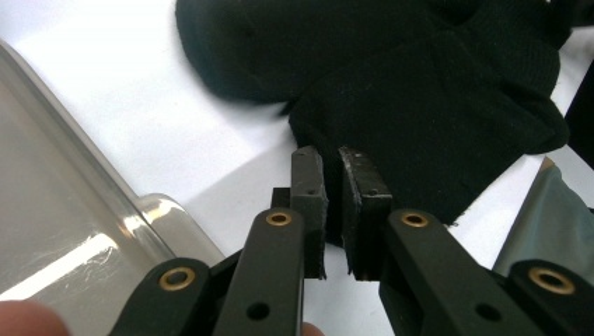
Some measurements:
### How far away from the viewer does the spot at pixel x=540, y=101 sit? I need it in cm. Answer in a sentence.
The distance between the lens and the spot at pixel x=540, y=101 is 17.6 cm.

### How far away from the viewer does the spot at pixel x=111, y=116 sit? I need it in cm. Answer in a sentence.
The distance between the lens and the spot at pixel x=111, y=116 is 10.5 cm.

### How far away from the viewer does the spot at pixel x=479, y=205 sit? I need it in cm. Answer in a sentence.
The distance between the lens and the spot at pixel x=479, y=205 is 13.9 cm.

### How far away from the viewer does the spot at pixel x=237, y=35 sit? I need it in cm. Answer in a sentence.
The distance between the lens and the spot at pixel x=237, y=35 is 12.8 cm.

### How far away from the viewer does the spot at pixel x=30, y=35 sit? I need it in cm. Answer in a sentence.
The distance between the lens and the spot at pixel x=30, y=35 is 10.8 cm.

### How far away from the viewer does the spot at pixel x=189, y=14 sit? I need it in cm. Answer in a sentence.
The distance between the lens and the spot at pixel x=189, y=14 is 13.0 cm.

